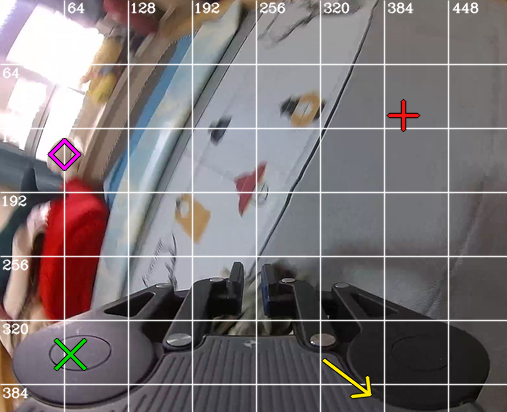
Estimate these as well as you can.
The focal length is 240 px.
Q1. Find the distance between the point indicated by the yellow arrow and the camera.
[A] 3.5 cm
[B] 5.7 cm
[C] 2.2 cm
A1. A

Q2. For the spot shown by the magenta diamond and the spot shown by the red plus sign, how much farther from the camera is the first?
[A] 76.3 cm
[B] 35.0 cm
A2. A

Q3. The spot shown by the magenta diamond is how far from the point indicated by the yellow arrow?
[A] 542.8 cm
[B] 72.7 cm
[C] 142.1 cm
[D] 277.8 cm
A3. C

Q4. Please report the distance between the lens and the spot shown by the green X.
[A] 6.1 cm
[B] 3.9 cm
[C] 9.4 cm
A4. B

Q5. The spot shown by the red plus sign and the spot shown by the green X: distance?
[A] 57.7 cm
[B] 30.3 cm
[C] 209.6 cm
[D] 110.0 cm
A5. B

